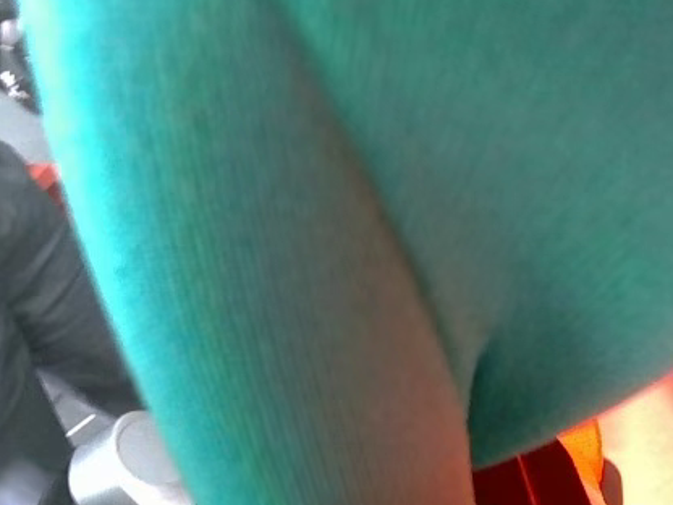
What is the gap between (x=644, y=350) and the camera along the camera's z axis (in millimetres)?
62

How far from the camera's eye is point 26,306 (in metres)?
0.653

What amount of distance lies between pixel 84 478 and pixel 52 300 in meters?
0.354

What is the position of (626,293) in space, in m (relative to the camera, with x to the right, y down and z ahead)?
(0.027, 0.004, 0.059)

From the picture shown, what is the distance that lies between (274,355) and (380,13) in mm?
27

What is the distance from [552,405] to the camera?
6.4 centimetres

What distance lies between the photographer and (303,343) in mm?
49

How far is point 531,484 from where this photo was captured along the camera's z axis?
2.52 inches

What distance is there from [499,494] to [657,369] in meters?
0.020

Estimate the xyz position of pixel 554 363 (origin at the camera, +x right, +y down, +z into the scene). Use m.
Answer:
(0.021, 0.011, 0.062)

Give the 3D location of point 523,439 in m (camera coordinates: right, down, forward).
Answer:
(0.019, 0.019, 0.065)

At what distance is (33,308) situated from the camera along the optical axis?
65.7 centimetres

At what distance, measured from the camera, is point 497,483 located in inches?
2.54

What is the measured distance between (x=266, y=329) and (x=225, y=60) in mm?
20

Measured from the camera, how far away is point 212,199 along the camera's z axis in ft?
0.156

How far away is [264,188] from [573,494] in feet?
0.146

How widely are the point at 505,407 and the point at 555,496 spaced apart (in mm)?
11

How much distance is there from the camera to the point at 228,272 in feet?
0.158
